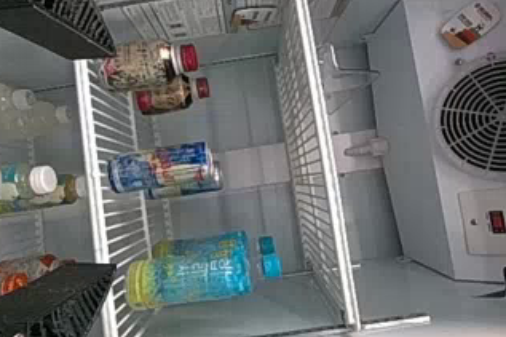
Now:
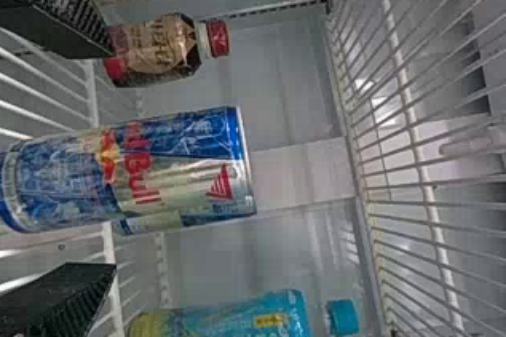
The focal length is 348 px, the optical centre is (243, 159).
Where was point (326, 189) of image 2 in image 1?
[272, 175]
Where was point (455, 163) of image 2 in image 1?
[355, 160]
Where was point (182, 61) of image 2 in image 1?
[182, 102]
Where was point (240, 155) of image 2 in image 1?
[207, 162]
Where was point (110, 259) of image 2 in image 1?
[144, 211]
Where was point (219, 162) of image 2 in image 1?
[197, 165]
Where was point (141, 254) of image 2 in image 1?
[155, 213]
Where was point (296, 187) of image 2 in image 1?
[252, 174]
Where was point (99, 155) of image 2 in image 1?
[151, 162]
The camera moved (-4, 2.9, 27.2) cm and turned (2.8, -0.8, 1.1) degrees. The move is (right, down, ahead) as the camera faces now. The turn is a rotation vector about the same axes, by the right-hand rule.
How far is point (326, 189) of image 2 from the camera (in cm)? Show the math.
In image 1: (272, 175)
Lens distortion: small
Corrected for the turn = (272, 175) rotated by (-2.8, 0.8, -1.1) degrees = (277, 192)
Disparity in x = 277 - 326 = -49 px
Pixels from centre = 277 - 243 = 34 px
Depth = (focal length * move right - pixels from centre * move ahead) / disparity = (348 * (-4) - 34 * 27.2) / (-49) = (-1392 - 924.8) / (-49) = -2316.8 / (-49) = 47.3 cm
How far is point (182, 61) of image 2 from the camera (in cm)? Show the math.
In image 1: (182, 102)
Lens distortion: small
Corrected for the turn = (182, 102) rotated by (-2.8, 0.8, -1.1) degrees = (186, 121)
Disparity in y = 121 - 61 = 60 px
Pixels from centre = 121 - 159 = -38 px
Depth = (focal length * move down - pixels from centre * move ahead) / disparity = (348 * 2.9 - (-38) * 27.2) / 60 = (1009.2 - (-1033.6)) / 60 = 2042.8 / 60 = 34.0 cm
